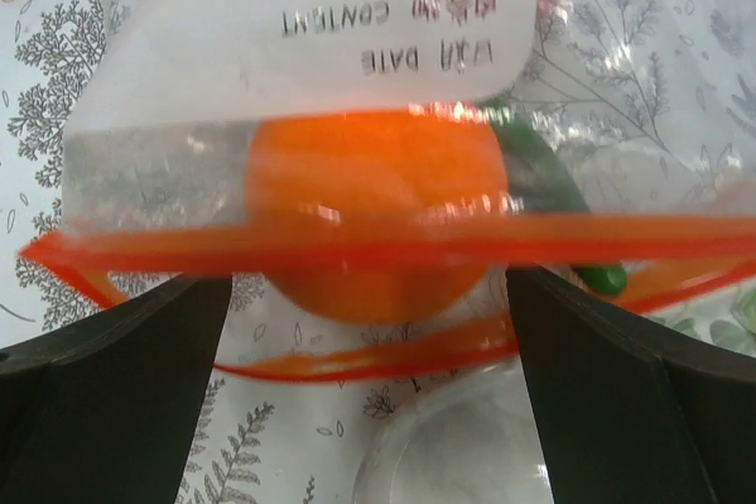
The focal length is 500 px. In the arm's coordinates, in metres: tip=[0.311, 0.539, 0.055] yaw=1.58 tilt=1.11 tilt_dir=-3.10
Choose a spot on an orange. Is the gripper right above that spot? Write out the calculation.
Orange: pixel (355, 168)
Where the gripper would land: (374, 279)
Error right in the image ≈ -0.001 m
Error up in the image ≈ 0.023 m
Image right, in the arm's axes = (cos(yaw), sin(yaw)) = (cos(1.58), sin(1.58)) = (-0.009, 1.000)
Image up, in the arm's axes = (-sin(yaw), cos(yaw)) = (-1.000, -0.009)
Move = error right · image right + error up · image up = -0.001 · (-0.009, 1.000) + 0.023 · (-1.000, -0.009) = (-0.023, -0.001) m
New position = tip + move = (0.311, 0.539) + (-0.023, -0.001) = (0.288, 0.538) m
Length of the move = √((-0.023)² + (-0.001)²) = 0.023 m
Lined up (within 0.02 m)? 0.023 ≥ 0.02, so no
